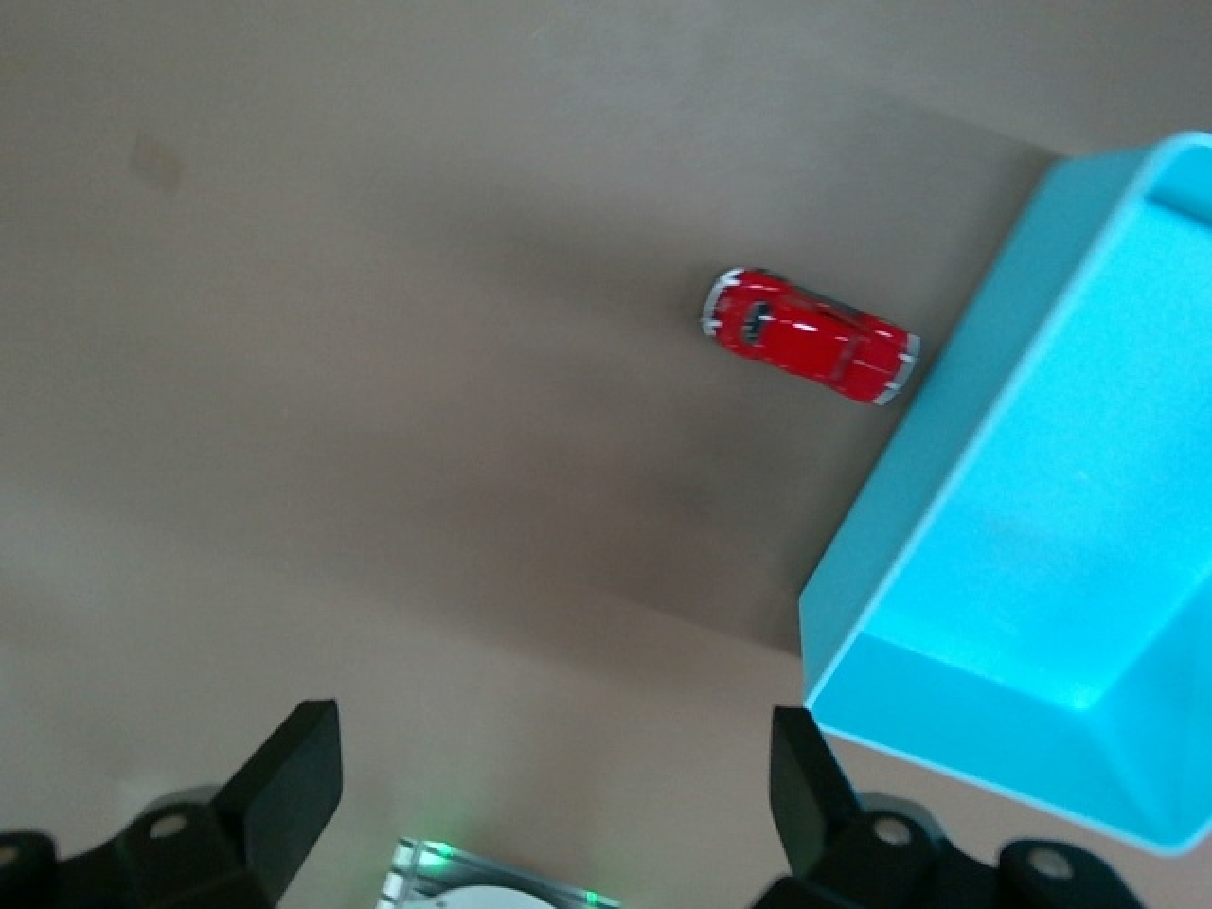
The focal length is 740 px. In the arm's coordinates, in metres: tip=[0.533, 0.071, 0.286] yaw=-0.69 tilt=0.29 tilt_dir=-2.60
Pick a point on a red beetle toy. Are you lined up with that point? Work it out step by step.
Red beetle toy: at (811, 336)
Where the gripper would land: (634, 373)
Gap right in the image ≈ 0.093 m
Gap up in the image ≈ 0.032 m
Image right, in the arm's axes = (cos(yaw), sin(yaw)) = (cos(-0.69), sin(-0.69)) = (0.771, -0.637)
Image up, in the arm's axes = (-sin(yaw), cos(yaw)) = (0.637, 0.771)
Move = gap right × image right + gap up × image up = 0.093 × (0.771, -0.637) + 0.032 × (0.637, 0.771) = (0.092, -0.035) m
New position = tip + move = (0.533, 0.071) + (0.092, -0.035) = (0.625, 0.036) m
Distance to move = √(0.092² + (-0.035)²) = 0.098 m
Lined up (within 0.02 m)? 0.098 ≥ 0.02, so no
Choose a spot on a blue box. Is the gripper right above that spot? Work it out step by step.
Blue box: at (1061, 569)
Where the gripper would land: (634, 373)
Gap right in the image ≈ 0.267 m
Gap up in the image ≈ -0.121 m
Image right, in the arm's axes = (cos(yaw), sin(yaw)) = (cos(-0.69), sin(-0.69)) = (0.771, -0.637)
Image up, in the arm's axes = (-sin(yaw), cos(yaw)) = (0.637, 0.771)
Move = gap right × image right + gap up × image up = 0.267 × (0.771, -0.637) + (-0.121) × (0.637, 0.771) = (0.129, -0.263) m
New position = tip + move = (0.533, 0.071) + (0.129, -0.263) = (0.662, -0.192) m
Distance to move = √(0.129² + (-0.263)²) = 0.293 m
Lined up (within 0.02 m)? 0.293 ≥ 0.02, so no
